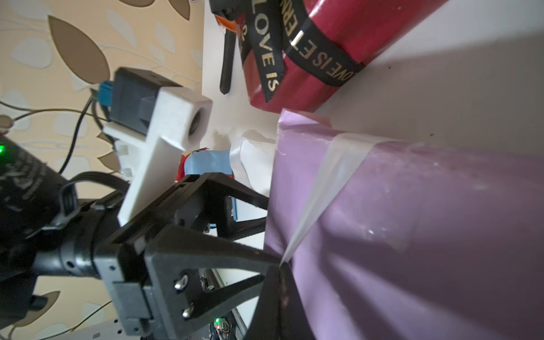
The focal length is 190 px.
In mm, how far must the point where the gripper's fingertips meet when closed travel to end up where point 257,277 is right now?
47

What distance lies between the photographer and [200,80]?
675 millimetres

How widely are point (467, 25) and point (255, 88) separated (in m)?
0.136

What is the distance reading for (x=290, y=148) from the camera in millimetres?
108

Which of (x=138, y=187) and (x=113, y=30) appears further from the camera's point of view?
(x=113, y=30)

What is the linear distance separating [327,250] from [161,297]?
0.315 ft

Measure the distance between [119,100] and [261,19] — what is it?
0.327 ft

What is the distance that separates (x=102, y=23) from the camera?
514 mm

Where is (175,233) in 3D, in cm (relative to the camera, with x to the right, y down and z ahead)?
(-6.1, 3.7, 11.4)

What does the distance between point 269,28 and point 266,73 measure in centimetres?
2.7

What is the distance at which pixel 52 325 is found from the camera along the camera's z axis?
22.02 inches

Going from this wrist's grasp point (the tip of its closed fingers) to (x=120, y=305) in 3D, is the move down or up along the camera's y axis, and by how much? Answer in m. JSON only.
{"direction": "down", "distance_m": 0.024}

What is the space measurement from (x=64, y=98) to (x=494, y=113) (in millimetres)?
791

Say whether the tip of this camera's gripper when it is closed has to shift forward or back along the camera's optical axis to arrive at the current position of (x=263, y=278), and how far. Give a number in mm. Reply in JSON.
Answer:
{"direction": "forward", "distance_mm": 38}

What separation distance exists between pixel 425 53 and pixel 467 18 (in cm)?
2.2

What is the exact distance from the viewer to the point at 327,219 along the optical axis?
3.65 inches

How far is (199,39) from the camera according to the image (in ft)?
2.162

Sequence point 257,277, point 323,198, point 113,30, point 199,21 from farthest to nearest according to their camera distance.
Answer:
point 199,21
point 113,30
point 257,277
point 323,198

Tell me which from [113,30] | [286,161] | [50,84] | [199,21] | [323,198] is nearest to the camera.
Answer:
[323,198]

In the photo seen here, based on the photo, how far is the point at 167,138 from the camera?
110 millimetres

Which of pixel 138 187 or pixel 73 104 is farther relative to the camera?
pixel 73 104

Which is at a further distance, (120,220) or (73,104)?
(73,104)

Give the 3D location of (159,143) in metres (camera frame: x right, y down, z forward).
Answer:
(-0.070, -0.013, 0.114)

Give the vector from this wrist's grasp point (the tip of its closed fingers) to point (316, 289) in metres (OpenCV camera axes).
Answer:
(0.020, 0.010, 0.005)

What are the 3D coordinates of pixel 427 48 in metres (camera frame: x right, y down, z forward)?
(0.097, -0.070, 0.122)

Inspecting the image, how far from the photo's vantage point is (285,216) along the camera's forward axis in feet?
0.390

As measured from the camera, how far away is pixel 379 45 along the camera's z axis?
0.436ft
